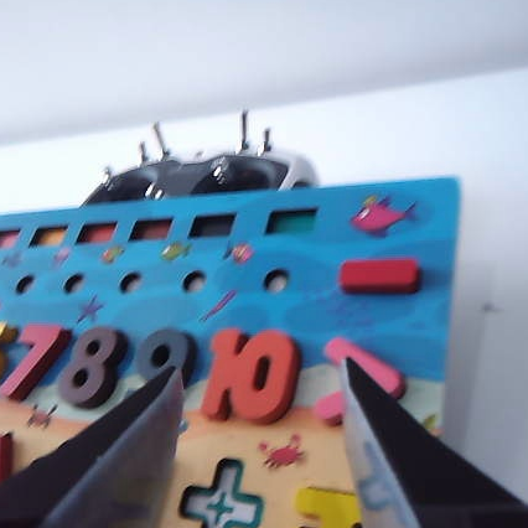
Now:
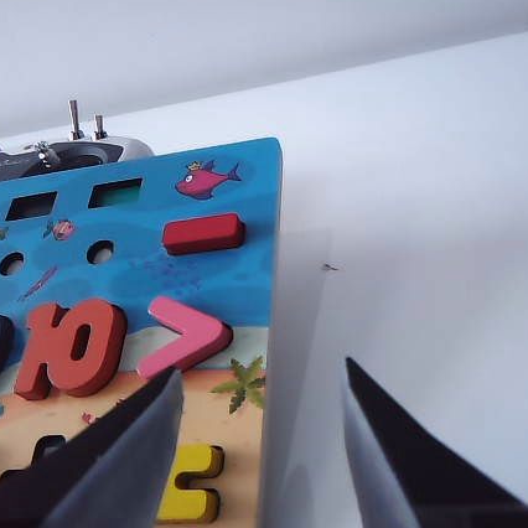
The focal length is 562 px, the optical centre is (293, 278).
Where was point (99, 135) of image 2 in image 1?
[265, 148]
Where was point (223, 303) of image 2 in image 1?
[397, 351]
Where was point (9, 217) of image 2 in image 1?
[191, 234]
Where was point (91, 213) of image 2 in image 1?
[268, 239]
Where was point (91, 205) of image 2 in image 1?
[267, 230]
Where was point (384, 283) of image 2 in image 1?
out of view
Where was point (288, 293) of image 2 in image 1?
hidden
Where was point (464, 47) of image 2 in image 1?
out of view
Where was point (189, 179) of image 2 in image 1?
[364, 214]
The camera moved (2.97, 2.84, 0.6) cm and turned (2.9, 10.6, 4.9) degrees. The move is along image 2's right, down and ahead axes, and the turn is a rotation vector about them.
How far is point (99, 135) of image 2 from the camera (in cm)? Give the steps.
In image 1: (265, 148)
Lens distortion: small
Corrected for the turn = (265, 148) rotated by (-2.9, -10.6, -4.9) degrees = (149, 182)
Parallax in x = 149 - 99 = 50 px
Pixels from centre = 149 - 293 = -144 px
Depth = (focal length * move right - pixels from centre * move ahead) / parallax = (562 * 2.97 - (-144) * 0.6) / 50 = (1669.14 - (-86.4)) / 50 = 1755.54 / 50 = 35.1 cm
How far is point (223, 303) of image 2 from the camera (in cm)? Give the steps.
In image 1: (397, 351)
Lens distortion: small
Corrected for the turn = (397, 351) rotated by (-2.9, -10.6, -4.9) degrees = (299, 374)
Parallax in x = 299 - 223 = 76 px
Pixels from centre = 299 - 293 = 6 px
Depth = (focal length * move right - pixels from centre * move ahead) / parallax = (562 * 2.97 - 6 * 0.6) / 76 = (1669.14 - 3.6) / 76 = 1665.54 / 76 = 21.9 cm
